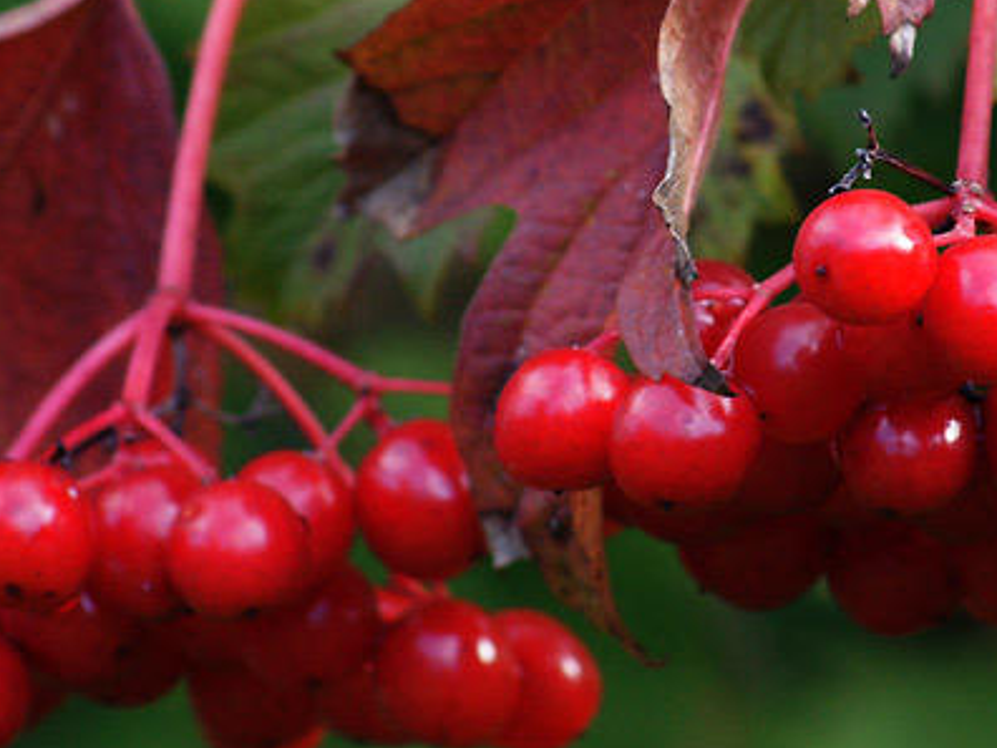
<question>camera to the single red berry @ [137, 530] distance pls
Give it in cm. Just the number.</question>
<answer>22.9</answer>
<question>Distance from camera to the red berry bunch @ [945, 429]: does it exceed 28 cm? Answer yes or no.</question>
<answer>No</answer>
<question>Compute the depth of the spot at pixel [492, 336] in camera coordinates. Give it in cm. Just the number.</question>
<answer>23.0</answer>
